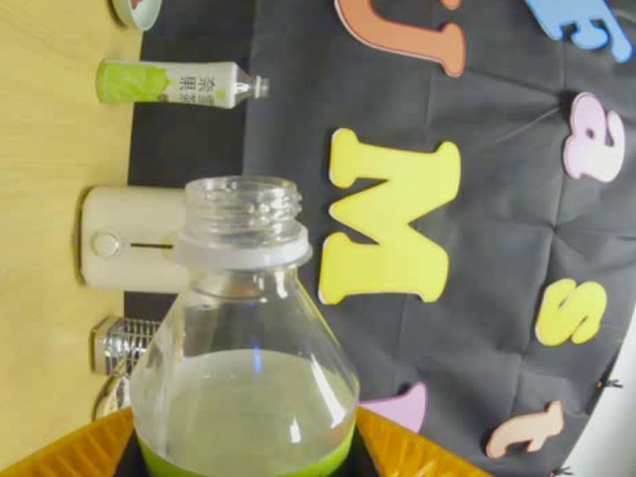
am i right that the surface at (x=504, y=167) is further from camera than the cream box at (x=131, y=237) -> Yep
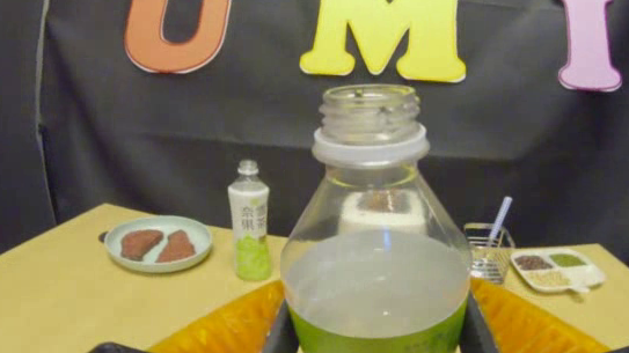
am i right that the surface at (x=170, y=120) is further from camera than the surface at (x=565, y=68) -> Yep
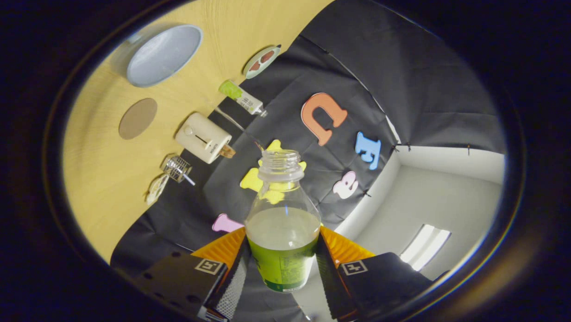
am i right that the small toaster at (x=203, y=137) is further from camera than the bottle at (x=283, y=222) -> Yep
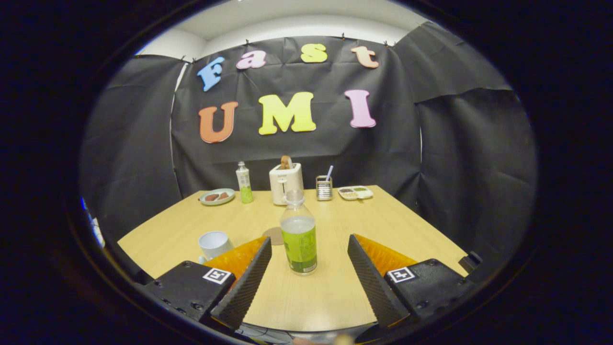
am i right that the coaster at (x=275, y=235) is further from camera than the toaster at (x=286, y=183) -> Nope
